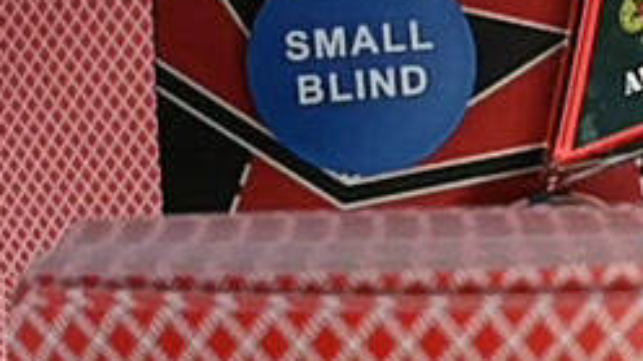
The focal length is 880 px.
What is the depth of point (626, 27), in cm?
18.6
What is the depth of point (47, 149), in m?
0.188
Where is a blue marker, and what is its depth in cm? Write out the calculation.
Position in the image: (364, 63)
Edges: (247, 64), (475, 64)
Size in pixels = 475 - 247 = 228 px
True size: about 4.9 cm
Distance from the camera = focal length * true size / size in pixels = 880 * 4.9 / 228 = 18.9 cm
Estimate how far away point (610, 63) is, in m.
0.188
